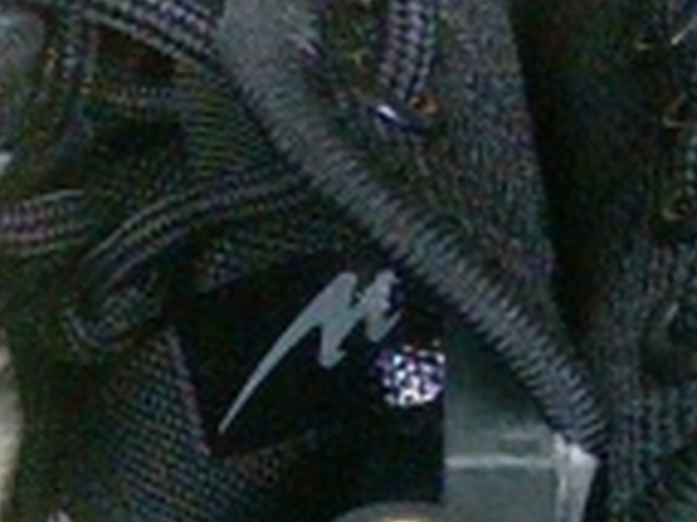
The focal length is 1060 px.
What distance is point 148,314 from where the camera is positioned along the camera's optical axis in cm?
10.3

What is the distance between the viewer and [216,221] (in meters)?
0.100

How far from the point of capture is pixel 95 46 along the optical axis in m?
0.098

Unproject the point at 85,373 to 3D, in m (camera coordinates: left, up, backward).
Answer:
(0.025, -0.011, -0.106)

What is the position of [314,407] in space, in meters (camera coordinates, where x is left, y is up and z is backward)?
(0.003, -0.013, -0.097)

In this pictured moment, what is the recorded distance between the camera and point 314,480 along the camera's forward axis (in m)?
0.096

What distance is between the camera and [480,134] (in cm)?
9.8

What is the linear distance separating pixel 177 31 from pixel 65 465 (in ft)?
0.142

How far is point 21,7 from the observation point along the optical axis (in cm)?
9.5

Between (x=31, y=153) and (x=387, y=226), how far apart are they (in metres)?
0.036

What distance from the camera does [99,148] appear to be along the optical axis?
4.03 inches

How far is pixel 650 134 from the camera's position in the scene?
99mm

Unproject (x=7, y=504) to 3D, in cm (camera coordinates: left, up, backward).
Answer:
(3.2, -2.3, -10.3)

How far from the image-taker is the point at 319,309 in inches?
3.83

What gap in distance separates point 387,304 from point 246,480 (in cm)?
2.1
